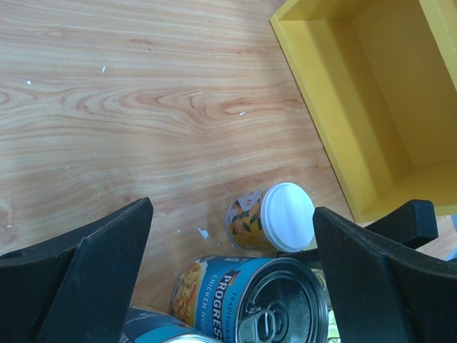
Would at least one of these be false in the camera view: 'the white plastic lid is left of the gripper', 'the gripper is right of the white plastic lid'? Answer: yes
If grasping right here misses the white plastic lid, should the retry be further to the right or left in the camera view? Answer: right
